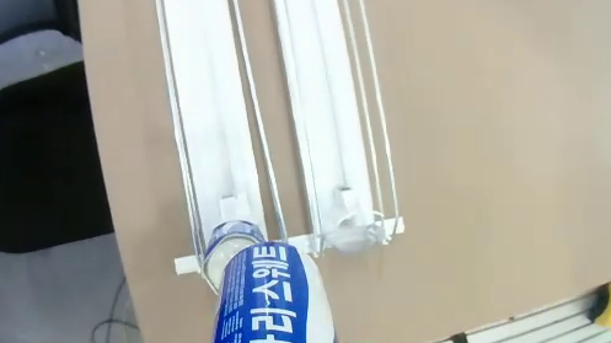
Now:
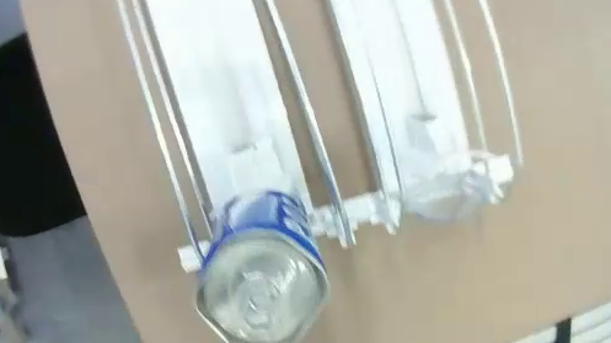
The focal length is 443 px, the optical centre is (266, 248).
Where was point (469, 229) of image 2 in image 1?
[372, 264]
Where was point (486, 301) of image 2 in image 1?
[384, 317]
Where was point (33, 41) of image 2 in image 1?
[92, 102]
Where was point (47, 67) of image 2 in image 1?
[100, 122]
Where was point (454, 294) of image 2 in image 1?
[361, 309]
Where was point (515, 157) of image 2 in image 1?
[408, 218]
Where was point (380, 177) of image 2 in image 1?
[312, 224]
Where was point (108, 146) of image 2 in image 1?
[137, 184]
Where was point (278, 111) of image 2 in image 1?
[252, 175]
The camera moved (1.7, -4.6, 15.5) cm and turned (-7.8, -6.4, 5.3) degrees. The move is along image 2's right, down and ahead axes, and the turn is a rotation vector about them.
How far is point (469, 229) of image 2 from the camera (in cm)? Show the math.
Same point in image 1: (372, 264)
Lens distortion: too large to triangulate
Estimated depth ≈ 30.9 cm
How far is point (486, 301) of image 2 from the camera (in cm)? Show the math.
Same point in image 1: (384, 317)
Lens distortion: too large to triangulate
Estimated depth ≈ 32.8 cm
